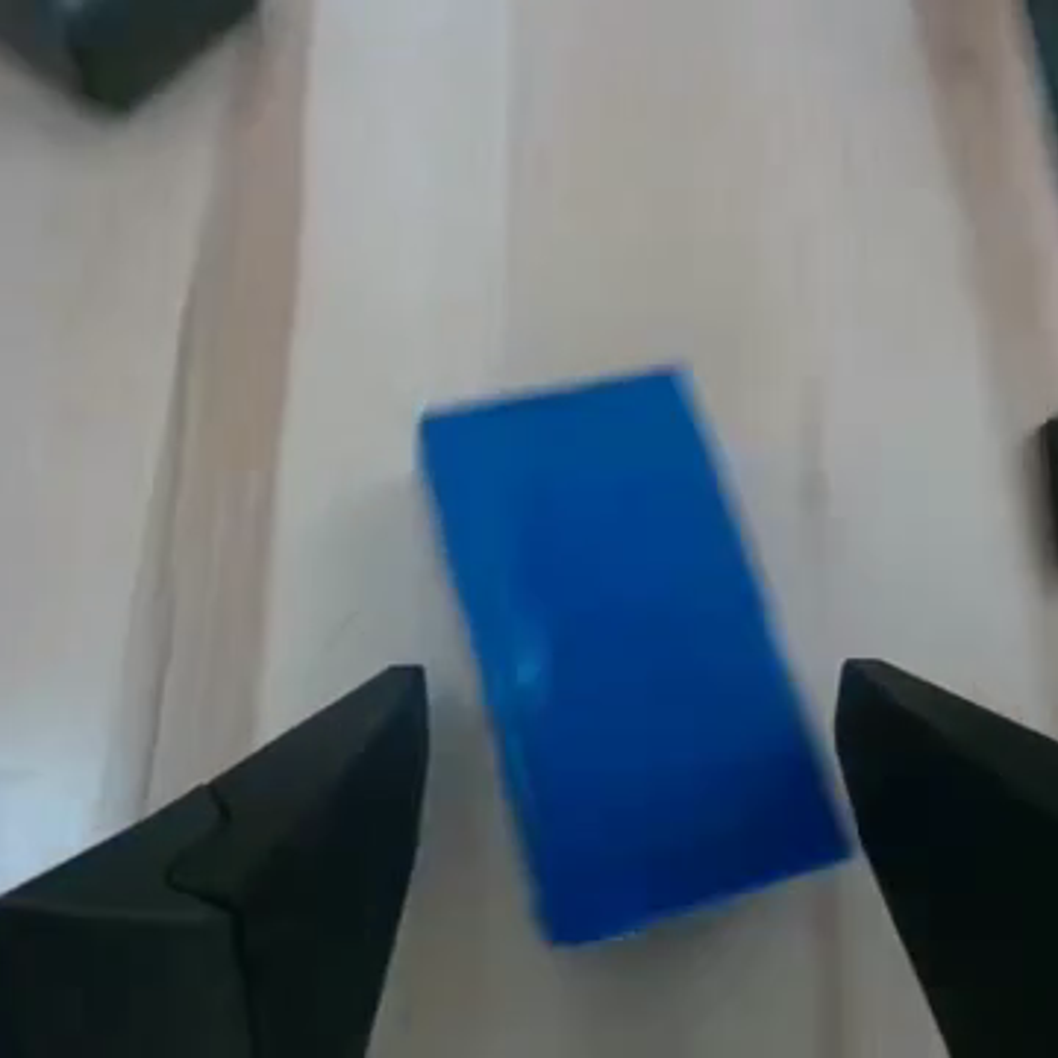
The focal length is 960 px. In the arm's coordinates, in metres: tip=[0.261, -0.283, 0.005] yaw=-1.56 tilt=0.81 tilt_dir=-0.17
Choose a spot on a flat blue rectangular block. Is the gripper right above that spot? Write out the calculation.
Flat blue rectangular block: at (627, 648)
Where the gripper would land: (647, 703)
Error right in the picture ≈ -0.003 m
Error up in the picture ≈ 0.006 m
Picture right, in the arm's axes = (cos(yaw), sin(yaw)) = (cos(-1.56), sin(-1.56)) = (0.011, -1.000)
Picture up, in the arm's axes = (-sin(yaw), cos(yaw)) = (1.000, 0.011)
Move = error right × picture right + error up × picture up = -0.003 × (0.011, -1.000) + 0.006 × (1.000, 0.011) = (0.006, 0.003) m
Target = tip + move = (0.261, -0.283) + (0.006, 0.003) = (0.267, -0.280) m
Distance to move = √(0.006² + 0.003²) = 0.007 m
Lined up (within 0.02 m)? 0.007 < 0.02, so yes
